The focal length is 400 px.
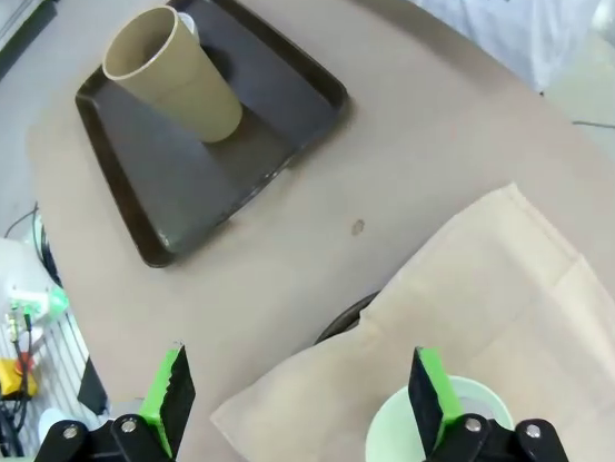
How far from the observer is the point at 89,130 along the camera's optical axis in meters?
0.52

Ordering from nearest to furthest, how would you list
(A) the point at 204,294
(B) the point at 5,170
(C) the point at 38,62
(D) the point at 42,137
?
(A) the point at 204,294
(D) the point at 42,137
(B) the point at 5,170
(C) the point at 38,62

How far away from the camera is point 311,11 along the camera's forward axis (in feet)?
1.54

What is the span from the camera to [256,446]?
33.4cm

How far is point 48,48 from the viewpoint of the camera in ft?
7.93

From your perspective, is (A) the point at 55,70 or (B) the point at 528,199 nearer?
(B) the point at 528,199

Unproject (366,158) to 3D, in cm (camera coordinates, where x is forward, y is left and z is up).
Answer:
(39.4, -5.9, 7.2)

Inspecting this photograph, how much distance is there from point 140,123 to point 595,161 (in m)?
0.55

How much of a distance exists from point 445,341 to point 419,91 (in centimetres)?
24.9

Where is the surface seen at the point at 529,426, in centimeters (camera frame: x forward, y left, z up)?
(8.3, -5.7, -4.9)

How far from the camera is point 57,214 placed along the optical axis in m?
0.53

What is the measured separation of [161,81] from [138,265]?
8.99 inches

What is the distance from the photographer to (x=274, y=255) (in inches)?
15.72

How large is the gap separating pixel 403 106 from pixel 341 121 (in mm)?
66

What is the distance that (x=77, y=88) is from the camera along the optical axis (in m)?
0.60

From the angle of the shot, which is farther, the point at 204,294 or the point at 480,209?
the point at 204,294

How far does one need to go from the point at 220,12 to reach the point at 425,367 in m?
0.56

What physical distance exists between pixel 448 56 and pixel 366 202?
19.0 cm

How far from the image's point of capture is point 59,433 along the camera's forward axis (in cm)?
8.0

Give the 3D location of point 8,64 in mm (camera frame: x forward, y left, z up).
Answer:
(2667, 2643, 1516)

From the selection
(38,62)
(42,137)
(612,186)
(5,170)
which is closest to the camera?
(612,186)

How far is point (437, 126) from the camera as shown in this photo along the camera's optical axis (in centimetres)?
37.9

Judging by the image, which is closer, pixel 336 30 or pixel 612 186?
pixel 612 186
